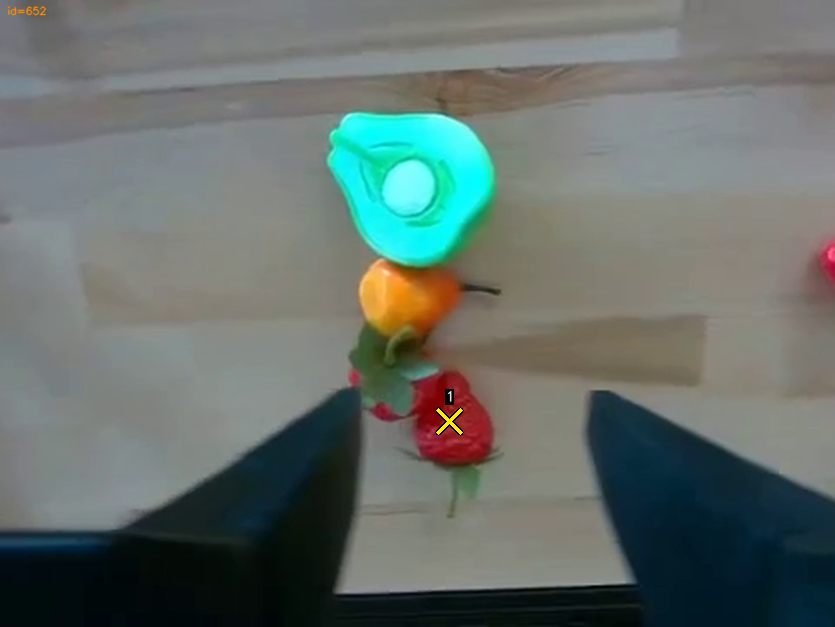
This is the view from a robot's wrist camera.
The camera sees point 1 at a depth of 21.2 cm.
